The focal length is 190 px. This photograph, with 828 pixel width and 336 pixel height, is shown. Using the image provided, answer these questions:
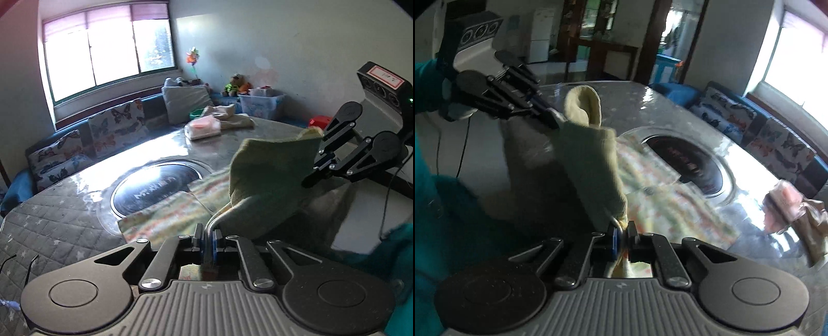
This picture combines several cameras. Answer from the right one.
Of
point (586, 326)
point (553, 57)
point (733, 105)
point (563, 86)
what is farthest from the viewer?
point (553, 57)

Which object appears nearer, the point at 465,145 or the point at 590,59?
the point at 465,145

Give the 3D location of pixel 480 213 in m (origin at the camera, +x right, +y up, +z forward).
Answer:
(-0.231, -0.056, 0.247)

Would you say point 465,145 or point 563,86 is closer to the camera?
point 465,145

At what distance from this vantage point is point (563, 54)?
373.6 centimetres

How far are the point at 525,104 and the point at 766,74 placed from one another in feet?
9.71

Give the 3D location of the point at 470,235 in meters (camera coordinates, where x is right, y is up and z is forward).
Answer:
(-0.229, -0.087, 0.215)

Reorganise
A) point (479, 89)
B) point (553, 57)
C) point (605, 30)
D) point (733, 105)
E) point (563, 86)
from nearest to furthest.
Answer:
point (479, 89)
point (563, 86)
point (733, 105)
point (605, 30)
point (553, 57)

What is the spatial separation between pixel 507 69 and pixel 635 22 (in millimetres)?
3101

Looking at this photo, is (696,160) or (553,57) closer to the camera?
(696,160)

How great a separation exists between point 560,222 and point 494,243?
0.361 feet

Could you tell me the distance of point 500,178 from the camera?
0.31 meters

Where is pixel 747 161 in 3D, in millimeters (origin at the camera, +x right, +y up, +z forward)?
(443, 60, 571)

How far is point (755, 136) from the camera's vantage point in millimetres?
1532

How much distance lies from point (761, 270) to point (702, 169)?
444 mm

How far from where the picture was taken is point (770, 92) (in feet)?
5.78

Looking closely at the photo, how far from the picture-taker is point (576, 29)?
135.83 inches

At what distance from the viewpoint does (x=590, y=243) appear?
87 millimetres

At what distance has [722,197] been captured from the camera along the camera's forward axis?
39.5 cm

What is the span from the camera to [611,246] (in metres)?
0.10

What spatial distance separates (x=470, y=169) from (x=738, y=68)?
2.35 meters

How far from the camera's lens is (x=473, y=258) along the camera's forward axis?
19.4cm

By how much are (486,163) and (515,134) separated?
0.375 feet
